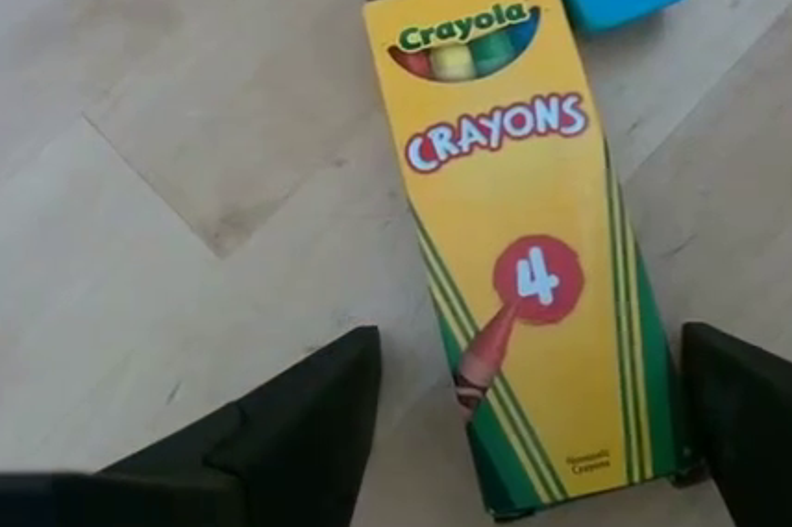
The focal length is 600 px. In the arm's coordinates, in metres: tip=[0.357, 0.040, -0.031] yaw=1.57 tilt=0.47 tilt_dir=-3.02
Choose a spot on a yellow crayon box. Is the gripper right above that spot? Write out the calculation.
Yellow crayon box: pixel (522, 254)
Spot straight below the gripper: (526, 345)
Error right in the image ≈ -0.001 m
Error up in the image ≈ 0.015 m
Image right, in the arm's axes = (cos(yaw), sin(yaw)) = (cos(1.57), sin(1.57)) = (0.001, 1.000)
Image up, in the arm's axes = (-sin(yaw), cos(yaw)) = (-1.000, 0.001)
Move = error right × image right + error up × image up = -0.001 × (0.001, 1.000) + 0.015 × (-1.000, 0.001) = (-0.015, -0.001) m
New position = tip + move = (0.357, 0.040) + (-0.015, -0.001) = (0.342, 0.039) m
Distance to move = √((-0.015)² + (-0.001)²) = 0.015 m
Lined up (within 0.02 m)? 0.015 < 0.02, so yes
